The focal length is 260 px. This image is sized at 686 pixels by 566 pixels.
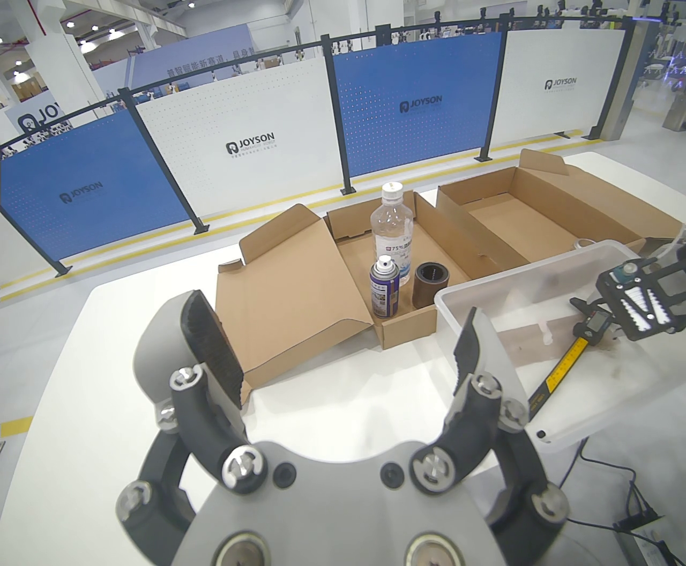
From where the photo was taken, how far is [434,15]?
2.27 metres

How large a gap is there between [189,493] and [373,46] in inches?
111.59

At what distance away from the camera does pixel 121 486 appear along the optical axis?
313mm

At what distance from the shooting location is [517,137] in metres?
2.53

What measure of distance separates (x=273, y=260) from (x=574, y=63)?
11.407ft

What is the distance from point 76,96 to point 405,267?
334.6 centimetres

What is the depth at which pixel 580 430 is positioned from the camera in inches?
8.45

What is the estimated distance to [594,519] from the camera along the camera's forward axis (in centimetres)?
22.5

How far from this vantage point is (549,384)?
1.043 feet

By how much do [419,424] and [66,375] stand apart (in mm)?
639

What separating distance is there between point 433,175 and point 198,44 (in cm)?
243.8

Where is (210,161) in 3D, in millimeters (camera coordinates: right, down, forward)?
(-1098, -1145, 2164)

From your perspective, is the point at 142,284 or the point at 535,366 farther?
the point at 142,284

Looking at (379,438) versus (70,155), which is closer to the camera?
(379,438)

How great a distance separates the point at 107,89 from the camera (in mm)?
2118

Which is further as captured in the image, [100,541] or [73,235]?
[73,235]

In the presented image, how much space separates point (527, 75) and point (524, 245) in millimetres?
2806

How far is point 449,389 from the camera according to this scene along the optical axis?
0.34m

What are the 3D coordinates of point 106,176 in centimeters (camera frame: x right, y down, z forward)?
(-195.4, -99.4, 204.4)

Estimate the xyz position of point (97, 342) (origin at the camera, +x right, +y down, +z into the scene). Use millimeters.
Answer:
(-493, 100, 500)

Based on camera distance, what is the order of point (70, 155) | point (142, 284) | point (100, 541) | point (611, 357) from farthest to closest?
point (70, 155) → point (142, 284) → point (611, 357) → point (100, 541)

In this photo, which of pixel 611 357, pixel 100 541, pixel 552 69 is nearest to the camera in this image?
pixel 100 541

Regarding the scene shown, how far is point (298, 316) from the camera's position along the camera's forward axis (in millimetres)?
420
